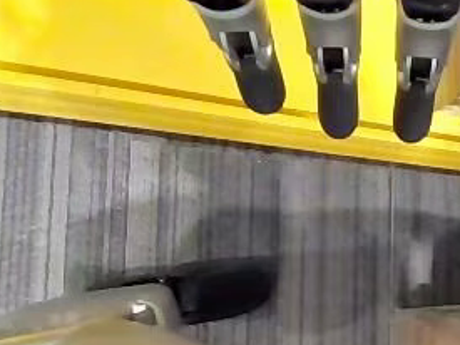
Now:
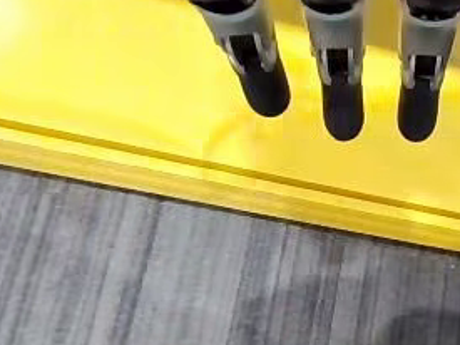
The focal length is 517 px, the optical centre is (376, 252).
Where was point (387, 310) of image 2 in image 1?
[190, 212]
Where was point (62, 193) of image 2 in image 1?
out of view
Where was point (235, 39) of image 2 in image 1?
on the gripper
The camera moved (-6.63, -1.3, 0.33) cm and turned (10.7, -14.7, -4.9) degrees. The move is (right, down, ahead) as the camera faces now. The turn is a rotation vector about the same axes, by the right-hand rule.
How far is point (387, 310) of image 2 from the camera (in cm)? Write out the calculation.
Same point in image 1: (190, 212)
Lens distortion: small
Corrected for the turn = (190, 212) rotated by (-10.7, 14.7, 4.9) degrees = (330, 299)
Disparity in x = 330 - 387 = -57 px
Pixels from centre = 330 - 376 = -46 px
Depth = (focal length · move right - pixels from centre · move ahead) / disparity = (517 · (-6.63) - (-46) · 0.33) / (-57) = (-3427.71 - (-15.18)) / (-57) = -3412.53 / (-57) = 59.9 cm
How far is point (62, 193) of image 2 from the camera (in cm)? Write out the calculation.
Same point in image 1: out of view, so can't triangulate
Depth by eye ≈ 57.6 cm
